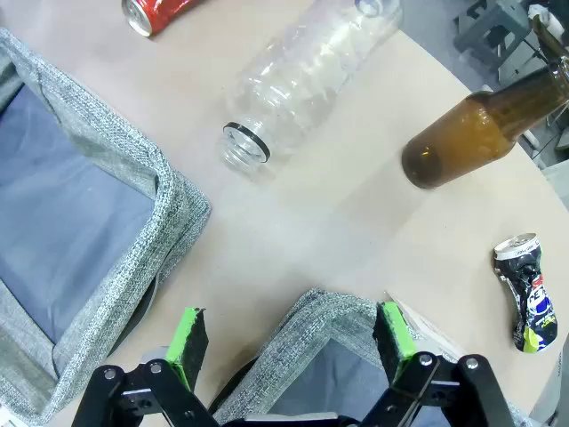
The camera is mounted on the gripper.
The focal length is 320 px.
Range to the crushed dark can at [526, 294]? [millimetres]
~261 millimeters.
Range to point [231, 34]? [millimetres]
~295 millimeters.
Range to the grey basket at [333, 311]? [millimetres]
~181 millimeters.
